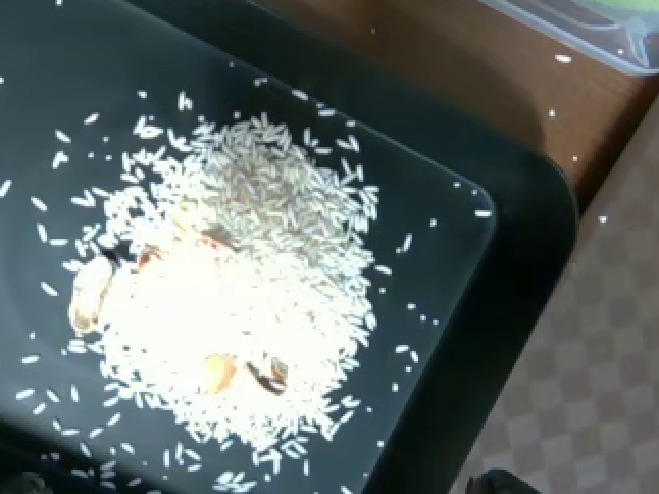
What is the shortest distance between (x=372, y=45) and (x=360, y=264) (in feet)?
0.267

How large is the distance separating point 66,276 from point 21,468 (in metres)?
0.074

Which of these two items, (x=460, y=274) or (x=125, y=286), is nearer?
(x=125, y=286)

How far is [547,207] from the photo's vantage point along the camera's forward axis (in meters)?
0.240

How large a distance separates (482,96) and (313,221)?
0.267 feet

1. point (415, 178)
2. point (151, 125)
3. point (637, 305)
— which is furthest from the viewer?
point (637, 305)

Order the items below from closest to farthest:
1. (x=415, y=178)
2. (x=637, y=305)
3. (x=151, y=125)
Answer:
(x=151, y=125) < (x=415, y=178) < (x=637, y=305)

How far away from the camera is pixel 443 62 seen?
0.259 meters

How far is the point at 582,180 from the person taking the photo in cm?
27.3

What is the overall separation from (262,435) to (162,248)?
0.267ft

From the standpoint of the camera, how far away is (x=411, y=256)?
258 millimetres

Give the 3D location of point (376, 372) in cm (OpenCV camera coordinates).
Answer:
(1.7, 4.9, 25.9)

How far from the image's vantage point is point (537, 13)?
0.859 ft

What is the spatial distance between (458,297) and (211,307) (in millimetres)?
96

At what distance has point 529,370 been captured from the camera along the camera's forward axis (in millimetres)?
271

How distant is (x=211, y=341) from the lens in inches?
9.53

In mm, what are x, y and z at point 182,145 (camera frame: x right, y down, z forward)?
(-54, -36, 238)

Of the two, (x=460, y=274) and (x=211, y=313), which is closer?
(x=211, y=313)

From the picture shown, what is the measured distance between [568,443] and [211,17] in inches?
8.47

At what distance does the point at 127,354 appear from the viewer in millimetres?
238

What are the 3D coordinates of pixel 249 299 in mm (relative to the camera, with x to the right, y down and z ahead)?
(-30, 19, 244)

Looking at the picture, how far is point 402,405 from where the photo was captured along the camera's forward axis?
0.860ft
